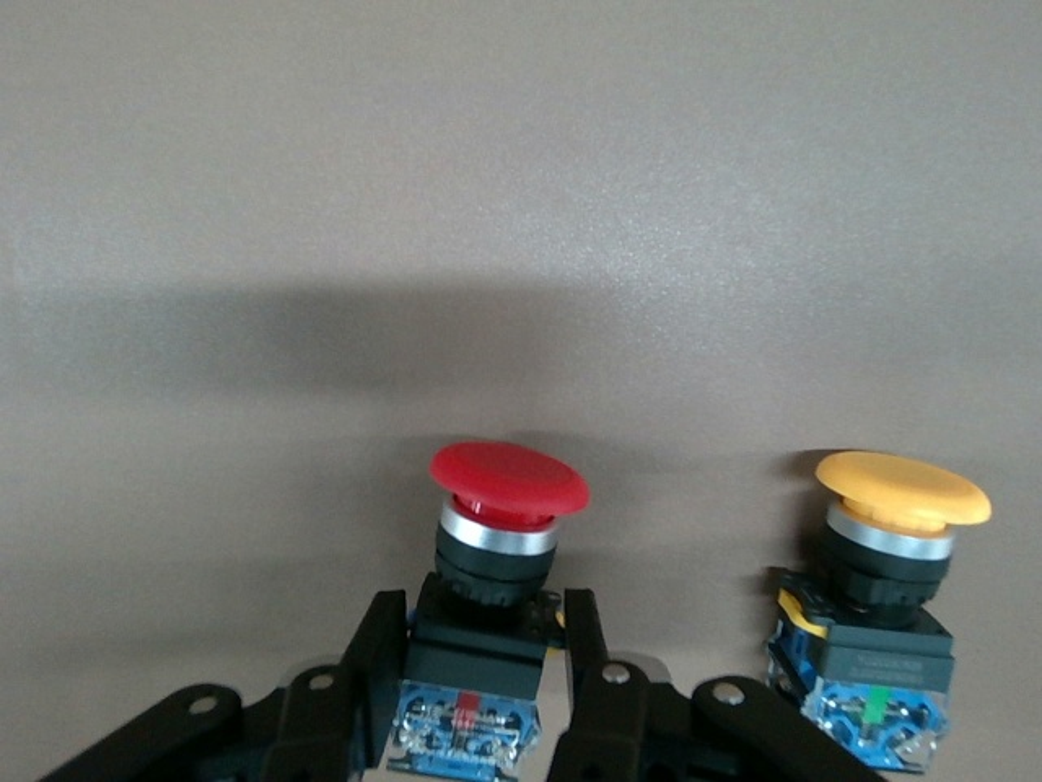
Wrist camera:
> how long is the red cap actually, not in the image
3.8 cm
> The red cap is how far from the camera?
14.4 cm
